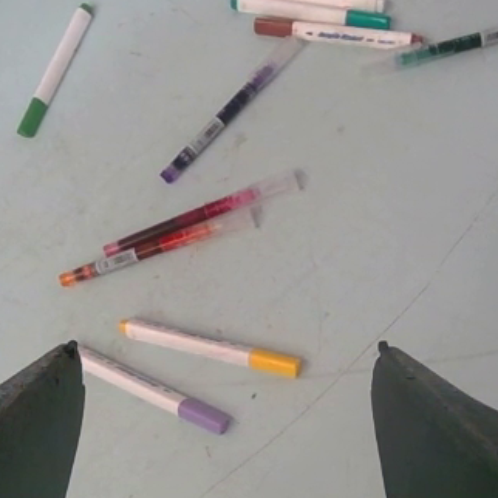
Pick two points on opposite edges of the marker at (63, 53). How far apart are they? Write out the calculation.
Physical span ≈ 12.3 cm
Edge pixels: (24, 135), (88, 4)
Apparent span = sqrt((88 - 24)^2 + (135 - 4)^2) = 146 px
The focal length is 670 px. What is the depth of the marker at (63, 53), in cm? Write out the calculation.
Depth = focal length * physical span / apparent span = 670 * 12.3 / 146 = 56.4 cm
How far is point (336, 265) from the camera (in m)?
0.43
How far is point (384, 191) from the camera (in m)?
0.44
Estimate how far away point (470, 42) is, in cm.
44.8
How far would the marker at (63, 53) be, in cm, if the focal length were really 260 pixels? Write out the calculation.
Depth = focal length * physical span / apparent span = 260 * 12.3 / 146 = 21.9 cm
